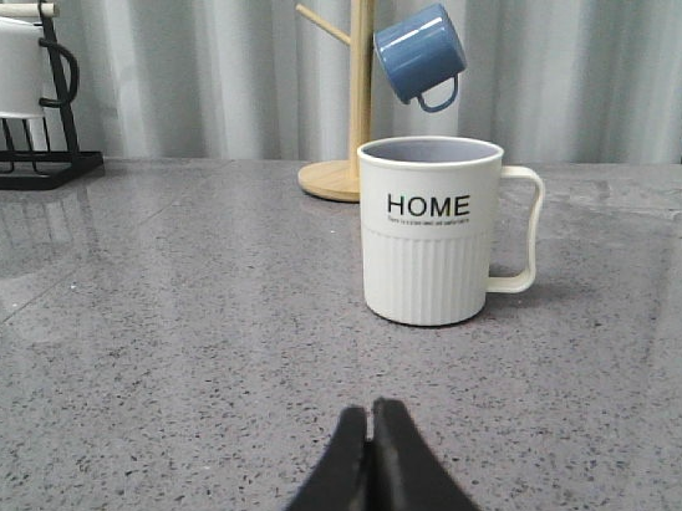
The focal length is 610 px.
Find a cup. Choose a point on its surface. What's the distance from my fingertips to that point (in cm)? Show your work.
Where the fingertips would meet: at (379, 450), depth ≈ 11.7 cm
Cup: at (432, 229), depth ≈ 31.9 cm
Forward = object depth - fingertip depth = 31.9 - 11.7 = 20.2 cm
Right of the fingertips ≈ 2.9 cm
Down from the fingertips ≈ -6.1 cm
Straight-line distance = √(forward² + right² + down²) = √(20.2² + 2.9² + (-6.1)²) = 21.3 cm
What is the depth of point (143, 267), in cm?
43.0
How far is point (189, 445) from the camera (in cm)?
25.1
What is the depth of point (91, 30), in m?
0.744
